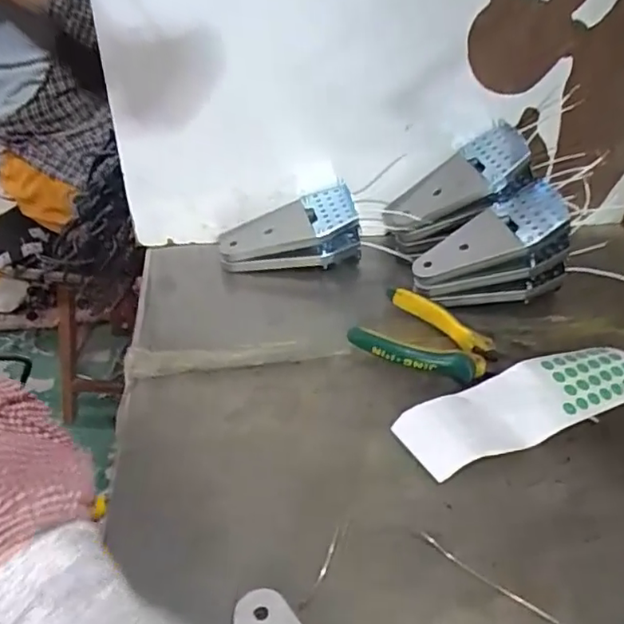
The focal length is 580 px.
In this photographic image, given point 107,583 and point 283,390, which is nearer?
point 107,583

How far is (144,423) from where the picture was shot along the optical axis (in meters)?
0.433

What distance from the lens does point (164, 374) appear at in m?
0.467

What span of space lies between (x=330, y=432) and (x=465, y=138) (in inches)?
13.10

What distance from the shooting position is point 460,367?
461mm

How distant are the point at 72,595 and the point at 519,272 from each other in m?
0.418

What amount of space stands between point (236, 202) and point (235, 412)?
0.771 ft

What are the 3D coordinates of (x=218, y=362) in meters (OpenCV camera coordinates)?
(-0.076, 0.041, 0.473)

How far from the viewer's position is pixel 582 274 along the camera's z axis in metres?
0.554

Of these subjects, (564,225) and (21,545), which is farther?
(564,225)

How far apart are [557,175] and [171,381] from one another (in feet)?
1.337

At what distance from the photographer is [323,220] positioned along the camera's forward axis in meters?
0.566

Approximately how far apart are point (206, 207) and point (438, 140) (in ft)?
0.797

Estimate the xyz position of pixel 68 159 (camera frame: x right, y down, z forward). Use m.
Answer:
(-0.432, -0.269, 1.036)

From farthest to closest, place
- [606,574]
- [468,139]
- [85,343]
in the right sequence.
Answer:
[85,343] → [468,139] → [606,574]

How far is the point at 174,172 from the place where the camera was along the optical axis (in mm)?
561

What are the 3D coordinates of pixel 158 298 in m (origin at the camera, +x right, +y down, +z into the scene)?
(-0.153, -0.013, 0.581)

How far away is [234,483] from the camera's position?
0.392 meters

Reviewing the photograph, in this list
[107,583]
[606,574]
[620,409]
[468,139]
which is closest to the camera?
[107,583]

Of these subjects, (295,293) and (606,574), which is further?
(295,293)

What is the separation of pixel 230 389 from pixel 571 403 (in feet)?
0.848

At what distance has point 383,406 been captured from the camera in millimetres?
444

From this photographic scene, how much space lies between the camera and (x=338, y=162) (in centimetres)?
55.9
